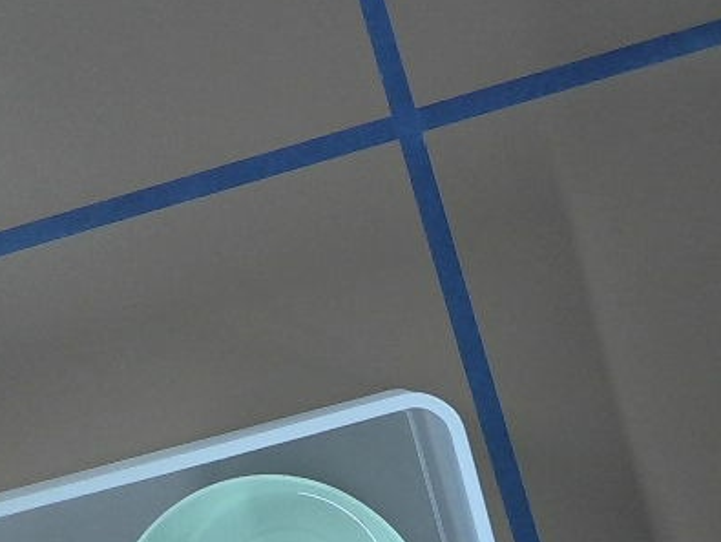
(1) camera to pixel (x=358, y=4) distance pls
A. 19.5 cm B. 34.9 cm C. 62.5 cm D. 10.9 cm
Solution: B
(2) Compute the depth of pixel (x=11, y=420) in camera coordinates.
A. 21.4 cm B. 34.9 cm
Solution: B
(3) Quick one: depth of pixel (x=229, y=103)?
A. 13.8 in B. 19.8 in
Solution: A
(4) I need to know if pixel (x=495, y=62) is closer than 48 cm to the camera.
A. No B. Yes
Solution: B
